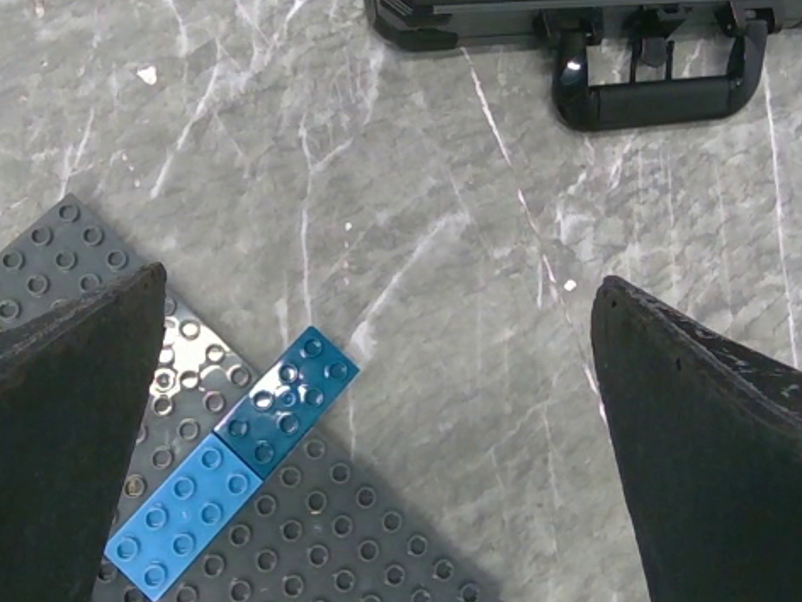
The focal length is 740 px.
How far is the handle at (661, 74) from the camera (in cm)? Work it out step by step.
Real span ~ 5.2 cm
Endpoints: (659, 37), (664, 125)
Span in pixels = sqrt((664 - 659)**2 + (125 - 37)**2) = 88 px
Depth = focal length * real span / span in pixels = 740 * 5.2 / 88 = 43.7 cm
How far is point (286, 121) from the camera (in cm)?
40.6
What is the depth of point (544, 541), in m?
0.368
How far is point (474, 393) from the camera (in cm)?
38.3
